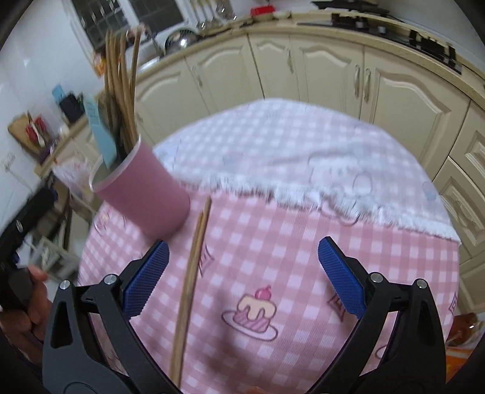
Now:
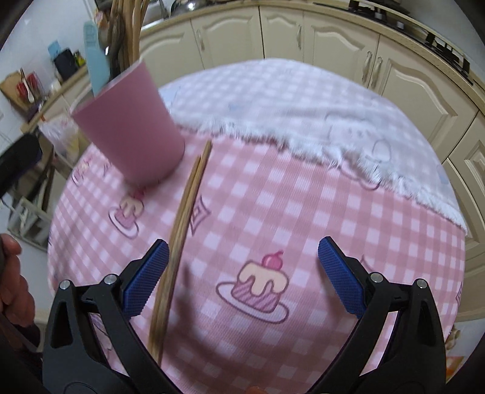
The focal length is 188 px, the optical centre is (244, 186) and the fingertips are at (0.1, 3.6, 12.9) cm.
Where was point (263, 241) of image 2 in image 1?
[255, 278]
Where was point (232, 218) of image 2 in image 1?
[231, 262]
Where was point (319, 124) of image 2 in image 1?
[302, 169]
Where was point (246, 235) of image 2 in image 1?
[242, 274]
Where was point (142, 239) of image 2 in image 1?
[163, 280]
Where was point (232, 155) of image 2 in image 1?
[228, 209]
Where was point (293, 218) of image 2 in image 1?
[279, 258]
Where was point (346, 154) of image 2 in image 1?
[325, 196]
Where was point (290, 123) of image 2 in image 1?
[276, 172]
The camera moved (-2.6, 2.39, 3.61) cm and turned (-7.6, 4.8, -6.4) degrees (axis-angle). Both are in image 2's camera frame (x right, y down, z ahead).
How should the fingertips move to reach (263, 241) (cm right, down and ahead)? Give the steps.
Same point in image 1: (255, 278)
Lens distortion: small
With the camera's turn undone = (255, 278) rotated by (7.6, -4.8, 6.4) degrees = (231, 249)
Parallax in x = 231 - 263 = -32 px
Pixels from centre = 231 - 244 = -13 px
Depth = (focal length · move right - pixels from centre · move ahead) / parallax = (188 · (-2.6) - (-13) · 3.61) / (-32) = (-488.8 - (-46.93)) / (-32) = -441.87 / (-32) = 13.8 cm
Right of the camera = (x - centre x) · depth / focal length = (263 - 244) · 13.8 / 188 = 1.4 cm
Down from the camera = (y - centre y) · depth / focal length = (241 - 186) · 13.8 / 188 = 4.0 cm
From the fingertips = (right, down, depth) - fingertips = (1.4, 4.0, 13.8) - (0.1, 3.6, 12.9) = (1.3, 0.4, 0.9) cm
If I closed now, would that point be between the fingertips? maybe
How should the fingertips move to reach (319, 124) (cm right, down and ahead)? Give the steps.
Same point in image 1: (302, 169)
Lens distortion: too large to triangulate
Estimated depth ≈ 18.2 cm
Right of the camera ≈ 8.0 cm
Down from the camera ≈ -6.7 cm
From the fingertips = (right, down, depth) - fingertips = (8.0, -6.7, 18.2) - (0.1, 3.6, 12.9) = (7.9, -10.3, 5.3) cm
If I closed now, would that point be between the fingertips? no
